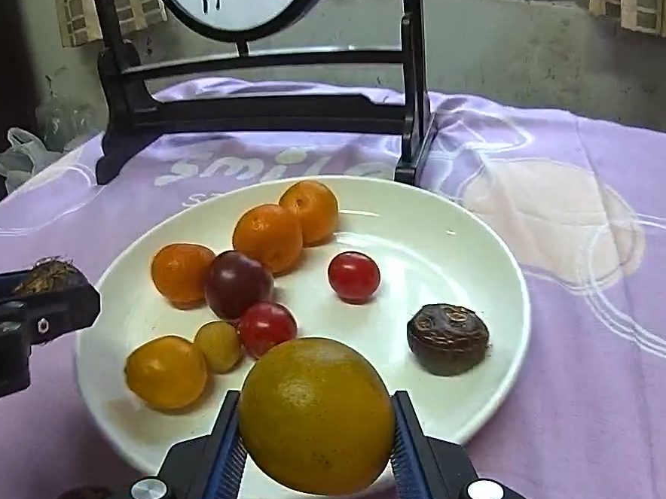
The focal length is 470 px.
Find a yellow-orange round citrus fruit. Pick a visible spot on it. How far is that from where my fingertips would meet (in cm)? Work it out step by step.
Where the fingertips would meet: pixel (322, 414), depth ~ 12.9 cm
Yellow-orange round citrus fruit: pixel (318, 424), depth ~ 9.9 cm
Forward = object depth - fingertip depth = 9.9 - 12.9 = -3.0 cm
Right of the fingertips ~ -0.1 cm
Down from the fingertips ~ -0.6 cm
Total distance = sqrt(forward**2 + right**2 + down**2) = sqrt((-3.0)**2 + (-0.1)**2 + (-0.6)**2) = 3.1 cm
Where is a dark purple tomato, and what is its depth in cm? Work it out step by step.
Pixel: (239, 281)
Edge pixels: (206, 301), (262, 264)
Size in the image = sqrt((262 - 206)**2 + (301 - 264)**2) = 67 px
Real size ~ 3.8 cm
Distance = focal length * real size / size in the image = 470 * 3.8 / 67 = 26.7 cm
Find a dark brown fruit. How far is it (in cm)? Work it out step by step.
Pixel: (448, 336)
Edge pixels: (407, 339), (488, 339)
Size in the image = 488 - 407 = 81 px
Real size ~ 4.0 cm
Distance = focal length * real size / size in the image = 470 * 4.0 / 81 = 23.2 cm
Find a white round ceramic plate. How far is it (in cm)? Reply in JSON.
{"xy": [435, 254], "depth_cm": 29.4}
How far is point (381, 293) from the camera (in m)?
0.28
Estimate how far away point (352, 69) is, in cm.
101.1
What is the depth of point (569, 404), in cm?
20.9
